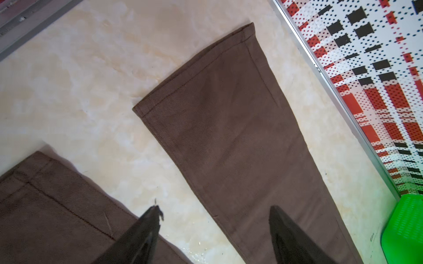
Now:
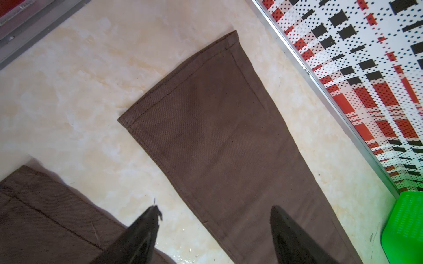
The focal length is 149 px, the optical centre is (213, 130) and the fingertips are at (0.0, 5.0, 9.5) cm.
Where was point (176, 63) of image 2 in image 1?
[192, 53]
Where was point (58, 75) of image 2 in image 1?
[72, 60]
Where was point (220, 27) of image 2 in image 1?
[236, 19]
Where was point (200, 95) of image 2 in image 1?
[214, 87]
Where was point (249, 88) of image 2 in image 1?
[263, 83]
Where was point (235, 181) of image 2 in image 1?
[245, 177]
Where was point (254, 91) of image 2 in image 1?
[268, 86]
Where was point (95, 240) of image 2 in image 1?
[107, 230]
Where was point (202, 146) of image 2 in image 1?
[215, 139]
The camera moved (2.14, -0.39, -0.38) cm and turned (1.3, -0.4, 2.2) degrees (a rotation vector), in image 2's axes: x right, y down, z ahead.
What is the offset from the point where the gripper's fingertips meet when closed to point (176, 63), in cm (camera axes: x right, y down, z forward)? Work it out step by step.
In image 1: (192, 53)
Lens distortion: small
With the camera's turn undone = (192, 53) rotated by (-1.3, 0.4, -2.2) degrees = (190, 58)
Parallax in x = 190 − 176 = 14 px
Pixels from centre = 190 − 213 = -23 px
Depth = (focal length × move right − pixels from centre × move ahead) ÷ parallax = (149 × 2.14 − (-23) × (-0.38)) ÷ 14 = (318.86 − 8.74) ÷ 14 = 310.12 ÷ 14 = 22.2 cm
Right of the camera ≈ -5.6 cm
Down from the camera ≈ -9.4 cm
From the fingertips = (right, down, depth) − fingertips = (-5.6, -9.4, 22.2) − (0.0, 5.0, 9.5) = (-5.6, -14.4, 12.7) cm
Between the fingers? no
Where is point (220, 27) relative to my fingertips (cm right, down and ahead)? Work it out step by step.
In image 1: (236, 19)
Lens distortion: small
With the camera's turn undone = (236, 19) rotated by (-1.3, 0.4, -2.2) degrees = (233, 23)
Parallax in x = 233 − 220 = 13 px
Pixels from centre = 233 − 213 = 20 px
Depth = (focal length × move right − pixels from centre × move ahead) ÷ parallax = (149 × 2.14 − 20 × (-0.38)) ÷ 13 = (318.86 − (-7.6)) ÷ 13 = 326.46 ÷ 13 = 25.1 cm
Right of the camera ≈ 1.1 cm
Down from the camera ≈ -16.3 cm
From the fingertips = (right, down, depth) − fingertips = (1.1, -16.3, 25.1) − (0.0, 5.0, 9.5) = (1.1, -21.3, 15.6) cm
Between the fingers? no
